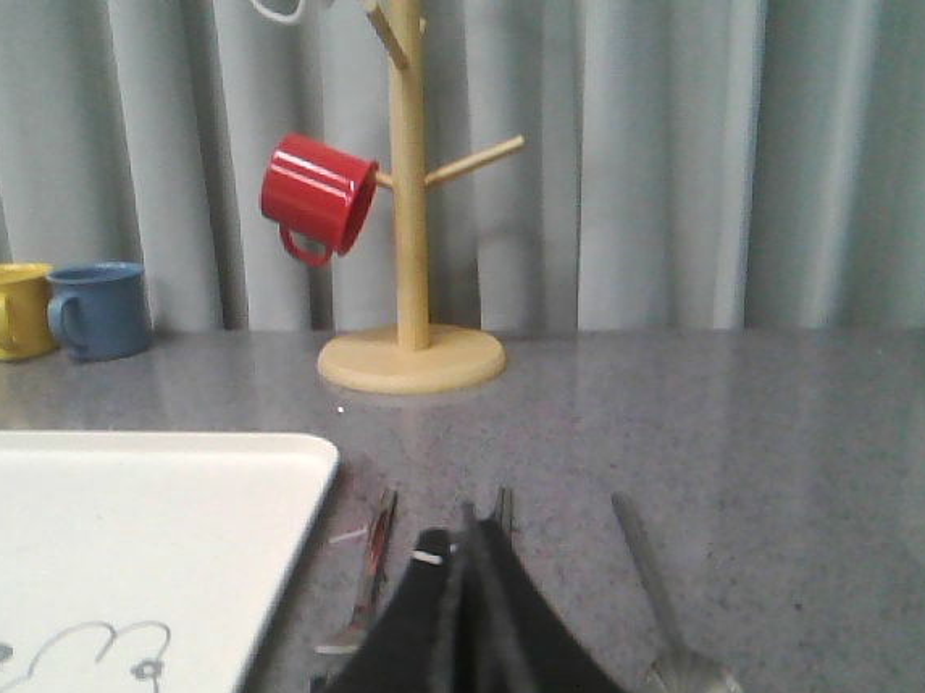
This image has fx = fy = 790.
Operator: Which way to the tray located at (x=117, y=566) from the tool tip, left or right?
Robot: left
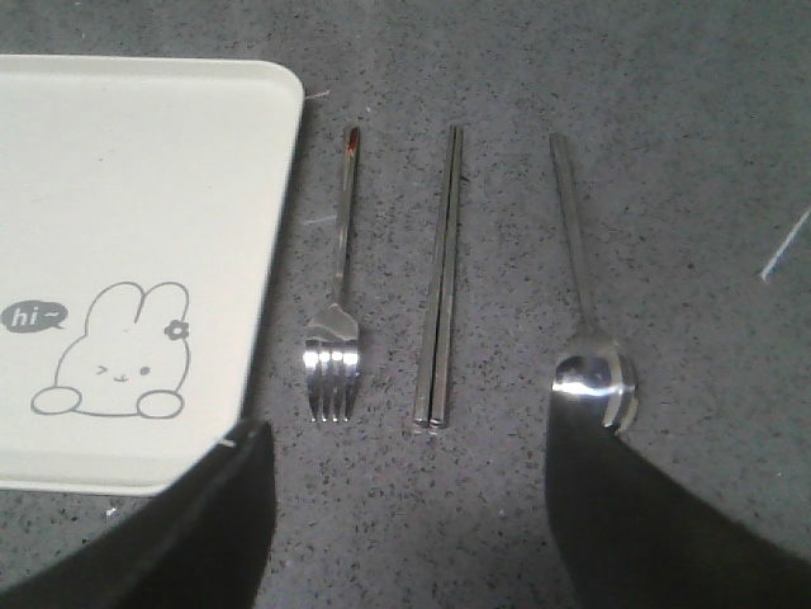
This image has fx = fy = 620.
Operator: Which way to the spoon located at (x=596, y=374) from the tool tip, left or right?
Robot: right
